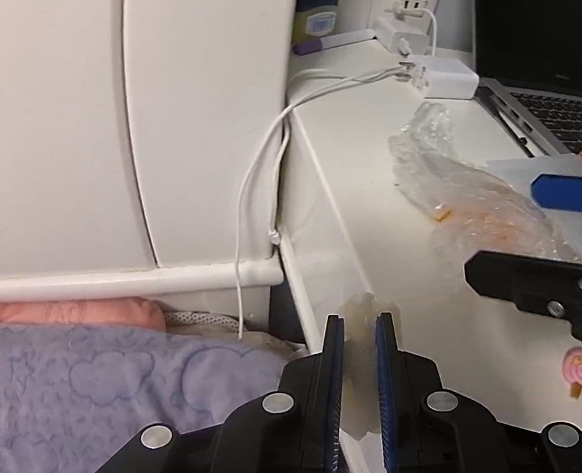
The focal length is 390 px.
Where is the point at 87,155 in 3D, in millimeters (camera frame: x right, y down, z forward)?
(-166, -63, 282)

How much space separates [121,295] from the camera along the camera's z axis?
396 mm

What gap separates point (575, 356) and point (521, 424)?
0.175 ft

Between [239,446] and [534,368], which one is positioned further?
[534,368]

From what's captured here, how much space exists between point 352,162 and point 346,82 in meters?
0.117

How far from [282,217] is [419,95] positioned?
0.166 meters

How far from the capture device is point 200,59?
0.823 feet

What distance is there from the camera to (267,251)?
0.396 m

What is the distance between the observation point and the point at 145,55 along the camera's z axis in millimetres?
240

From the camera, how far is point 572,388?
0.140 metres

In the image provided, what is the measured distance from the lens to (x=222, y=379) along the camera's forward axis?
13.12 inches

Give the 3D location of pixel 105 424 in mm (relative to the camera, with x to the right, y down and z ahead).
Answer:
(-168, 161, 290)

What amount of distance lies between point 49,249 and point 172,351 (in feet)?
0.528

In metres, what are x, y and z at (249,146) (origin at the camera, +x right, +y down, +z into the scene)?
(-0.034, -0.070, 0.306)

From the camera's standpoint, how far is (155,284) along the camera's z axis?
0.396 m

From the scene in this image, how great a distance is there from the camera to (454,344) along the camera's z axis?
158mm

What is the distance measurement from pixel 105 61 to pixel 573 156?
0.361m

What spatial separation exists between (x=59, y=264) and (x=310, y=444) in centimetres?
38.1

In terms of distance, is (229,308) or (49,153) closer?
(49,153)

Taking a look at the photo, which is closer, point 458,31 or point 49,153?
point 49,153

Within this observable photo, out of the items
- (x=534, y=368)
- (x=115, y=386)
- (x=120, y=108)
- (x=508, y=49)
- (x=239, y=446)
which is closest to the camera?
(x=239, y=446)

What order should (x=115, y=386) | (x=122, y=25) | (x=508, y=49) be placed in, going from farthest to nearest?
(x=508, y=49)
(x=115, y=386)
(x=122, y=25)

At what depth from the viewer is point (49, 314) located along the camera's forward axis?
1.246 feet
